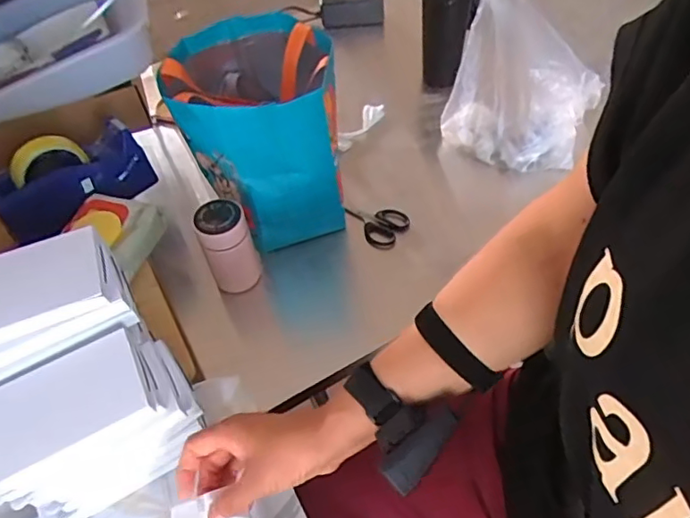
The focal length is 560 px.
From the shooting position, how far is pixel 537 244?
39.4 centimetres

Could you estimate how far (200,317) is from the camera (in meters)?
0.753

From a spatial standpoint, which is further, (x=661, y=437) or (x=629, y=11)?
(x=629, y=11)

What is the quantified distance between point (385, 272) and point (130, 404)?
41.6 cm

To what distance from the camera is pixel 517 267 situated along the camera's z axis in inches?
15.84

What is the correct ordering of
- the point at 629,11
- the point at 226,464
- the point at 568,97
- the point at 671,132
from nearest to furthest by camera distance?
1. the point at 671,132
2. the point at 226,464
3. the point at 568,97
4. the point at 629,11

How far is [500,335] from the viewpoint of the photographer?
0.419 m

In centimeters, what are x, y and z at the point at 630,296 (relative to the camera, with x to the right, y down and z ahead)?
(12.9, 1.7, 25.0)

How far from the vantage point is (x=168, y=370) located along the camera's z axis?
0.542 metres

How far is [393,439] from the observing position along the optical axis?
16.31 inches

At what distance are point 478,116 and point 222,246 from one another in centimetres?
47.3

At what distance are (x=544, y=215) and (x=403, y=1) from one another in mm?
961

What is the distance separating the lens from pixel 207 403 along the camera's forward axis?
625 mm

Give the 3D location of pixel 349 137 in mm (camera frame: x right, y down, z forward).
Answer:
(8, -206, 943)

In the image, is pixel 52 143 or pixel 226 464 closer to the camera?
pixel 226 464

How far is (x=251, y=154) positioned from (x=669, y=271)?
0.519 meters

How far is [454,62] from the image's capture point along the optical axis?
1075mm

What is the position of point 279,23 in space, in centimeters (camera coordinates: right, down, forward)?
(-8.9, -32.0, 75.6)

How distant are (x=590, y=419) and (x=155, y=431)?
373mm

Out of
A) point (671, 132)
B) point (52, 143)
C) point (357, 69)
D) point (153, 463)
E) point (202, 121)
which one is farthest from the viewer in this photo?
point (357, 69)

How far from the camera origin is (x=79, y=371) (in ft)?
1.568

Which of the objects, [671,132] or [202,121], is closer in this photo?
[671,132]

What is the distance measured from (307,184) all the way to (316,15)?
2.061 ft
